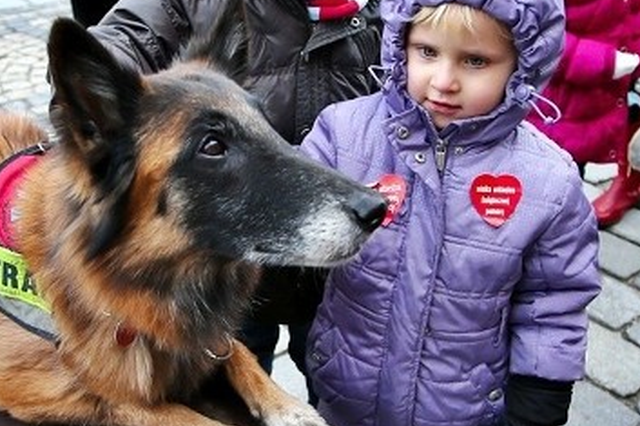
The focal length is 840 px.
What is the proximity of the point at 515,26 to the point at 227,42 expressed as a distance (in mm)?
677

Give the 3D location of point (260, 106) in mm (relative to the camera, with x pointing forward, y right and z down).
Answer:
(1961, -136, -250)

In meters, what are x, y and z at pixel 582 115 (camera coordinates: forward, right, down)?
(3.22, 1.04, -0.39)

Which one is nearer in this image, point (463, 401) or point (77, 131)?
point (77, 131)

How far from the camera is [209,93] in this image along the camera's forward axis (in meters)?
1.80

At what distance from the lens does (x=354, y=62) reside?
229 cm

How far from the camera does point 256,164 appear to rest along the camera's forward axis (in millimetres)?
1744

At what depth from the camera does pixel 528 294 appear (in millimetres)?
1954

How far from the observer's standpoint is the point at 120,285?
178 centimetres

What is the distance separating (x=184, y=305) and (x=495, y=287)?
0.70 metres

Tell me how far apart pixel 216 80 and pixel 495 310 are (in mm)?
823

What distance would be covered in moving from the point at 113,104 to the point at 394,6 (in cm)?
66

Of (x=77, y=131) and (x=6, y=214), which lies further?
(x=6, y=214)

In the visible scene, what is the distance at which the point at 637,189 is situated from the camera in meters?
4.20

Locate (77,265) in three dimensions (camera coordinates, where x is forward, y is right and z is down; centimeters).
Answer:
(180, -51, 11)

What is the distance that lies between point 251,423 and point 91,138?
75cm

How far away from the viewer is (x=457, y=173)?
6.21 feet

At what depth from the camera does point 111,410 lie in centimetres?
182

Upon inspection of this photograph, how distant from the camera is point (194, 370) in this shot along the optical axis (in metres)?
1.94

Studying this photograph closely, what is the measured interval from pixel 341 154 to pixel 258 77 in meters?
0.41
